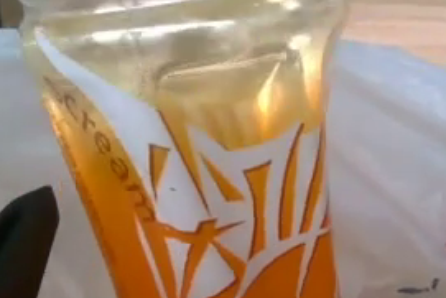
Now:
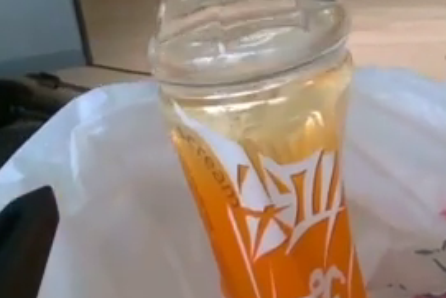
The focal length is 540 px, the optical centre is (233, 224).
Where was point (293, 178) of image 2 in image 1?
[248, 175]
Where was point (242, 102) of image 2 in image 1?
[160, 24]
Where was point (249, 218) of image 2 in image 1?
[172, 242]
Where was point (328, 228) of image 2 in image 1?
[302, 261]
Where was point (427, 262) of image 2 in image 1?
out of view
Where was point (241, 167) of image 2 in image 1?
[155, 149]
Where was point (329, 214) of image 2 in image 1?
[305, 240]
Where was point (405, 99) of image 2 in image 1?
[405, 84]
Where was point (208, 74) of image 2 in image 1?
out of view
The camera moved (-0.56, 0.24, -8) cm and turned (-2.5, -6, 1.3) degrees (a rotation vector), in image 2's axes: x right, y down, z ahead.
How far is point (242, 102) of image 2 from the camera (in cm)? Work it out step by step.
Match in image 1: (160, 24)
Lens distortion: small
Without the rotation = (160, 24) rotated by (2.5, 6, -1.3) degrees = (211, 0)
Disparity in y = 0 - 102 = -102 px
Pixels from centre = 0 - 224 = -224 px
Depth = (focal length × move down - pixels from centre × move ahead) / disparity = (540 × 0.24 - (-224) × (-8)) / (-102) = (129.6 - 1792) / (-102) = -1662.4 / (-102) = 16.3 cm
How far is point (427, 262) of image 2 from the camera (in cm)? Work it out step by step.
Match in image 1: out of view, so can't triangulate
Depth by eye ≈ 30.5 cm
